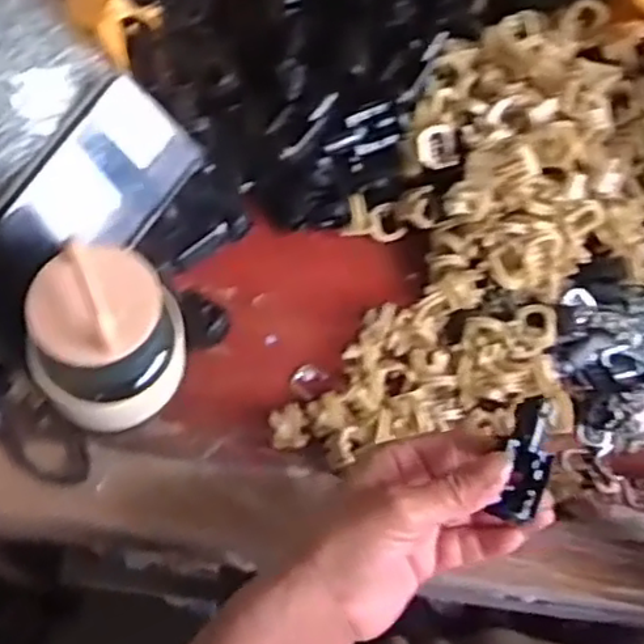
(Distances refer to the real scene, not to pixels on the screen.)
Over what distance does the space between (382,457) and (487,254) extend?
0.18 meters

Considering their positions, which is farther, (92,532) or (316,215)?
(316,215)

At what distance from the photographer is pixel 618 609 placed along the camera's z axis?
0.44m

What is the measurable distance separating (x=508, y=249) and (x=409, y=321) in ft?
0.24

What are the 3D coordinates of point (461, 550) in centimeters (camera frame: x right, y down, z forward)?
(6.5, 10.7, 38.5)

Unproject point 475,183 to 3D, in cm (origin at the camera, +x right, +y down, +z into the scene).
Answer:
(9.1, -8.2, 48.7)

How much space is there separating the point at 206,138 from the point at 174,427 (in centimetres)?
17.5

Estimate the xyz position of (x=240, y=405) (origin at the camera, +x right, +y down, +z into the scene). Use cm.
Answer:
(-4.9, 4.9, 47.6)

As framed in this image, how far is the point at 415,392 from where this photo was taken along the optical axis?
1.567 ft

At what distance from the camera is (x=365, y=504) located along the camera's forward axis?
340mm

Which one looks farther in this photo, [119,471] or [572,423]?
[572,423]

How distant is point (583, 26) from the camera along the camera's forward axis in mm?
514

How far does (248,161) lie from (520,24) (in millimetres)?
190

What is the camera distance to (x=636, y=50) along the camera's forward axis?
0.51 m

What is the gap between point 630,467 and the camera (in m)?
0.42

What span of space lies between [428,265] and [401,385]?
0.08 m

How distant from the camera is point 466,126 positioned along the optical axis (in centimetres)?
49.7

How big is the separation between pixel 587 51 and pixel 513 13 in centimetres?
5.0

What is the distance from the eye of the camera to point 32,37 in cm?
43.1

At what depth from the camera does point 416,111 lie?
0.50 metres

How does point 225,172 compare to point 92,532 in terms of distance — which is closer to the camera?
point 92,532
